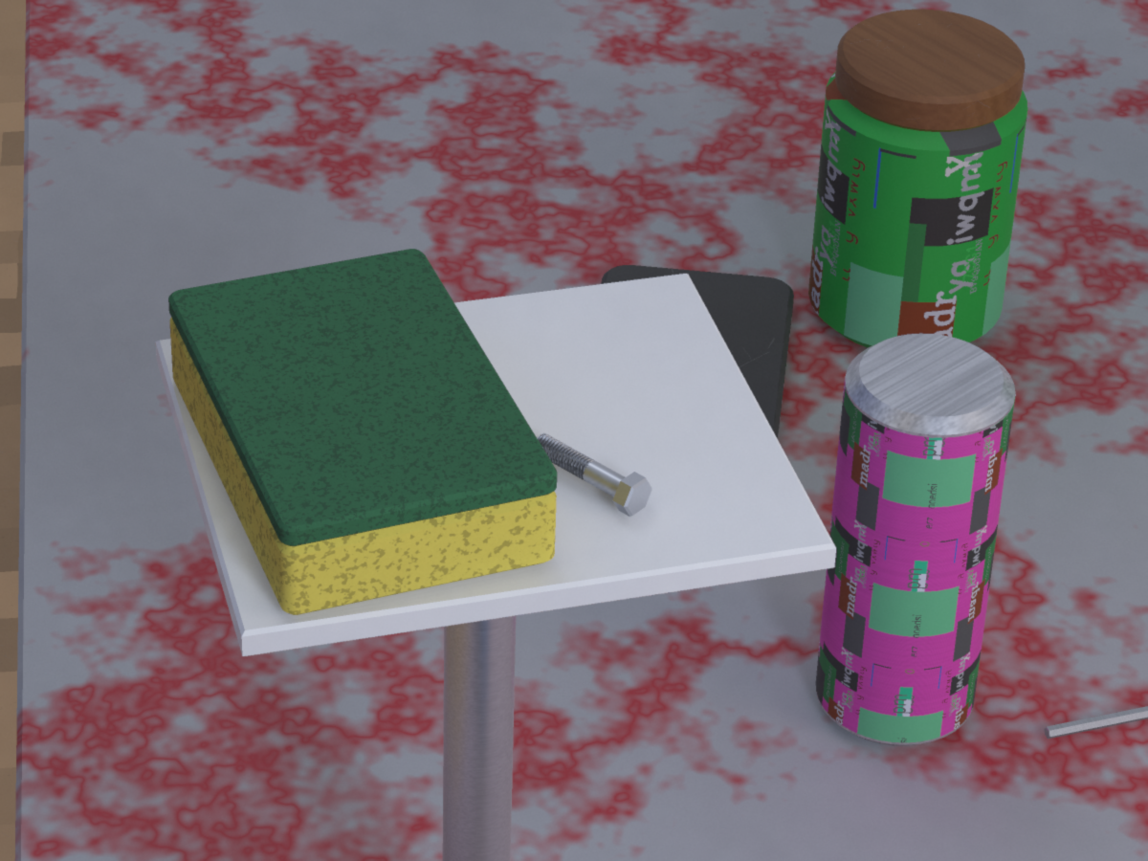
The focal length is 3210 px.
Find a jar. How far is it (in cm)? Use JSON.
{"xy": [917, 177], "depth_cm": 118.9}
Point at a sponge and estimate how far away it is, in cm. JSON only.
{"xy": [361, 430], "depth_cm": 78.2}
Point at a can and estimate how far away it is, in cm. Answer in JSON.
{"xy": [913, 537], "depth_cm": 100.4}
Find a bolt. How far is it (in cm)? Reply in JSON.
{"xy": [600, 475], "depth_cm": 80.4}
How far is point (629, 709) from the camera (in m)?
1.071
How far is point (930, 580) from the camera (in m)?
1.014
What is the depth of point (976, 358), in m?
1.007
